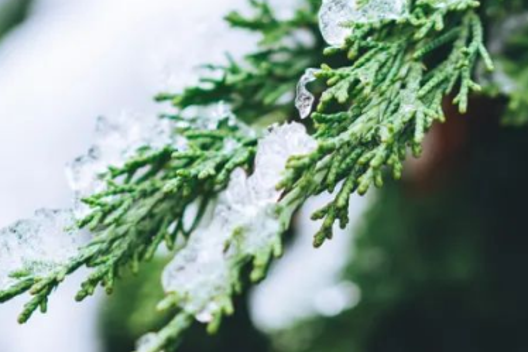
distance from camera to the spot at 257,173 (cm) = 21.1
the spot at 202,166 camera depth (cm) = 21.2
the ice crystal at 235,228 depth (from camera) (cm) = 20.7
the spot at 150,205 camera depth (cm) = 21.5
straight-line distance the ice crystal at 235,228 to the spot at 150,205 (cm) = 1.6
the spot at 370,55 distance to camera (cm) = 20.8
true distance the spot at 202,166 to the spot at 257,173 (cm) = 0.9
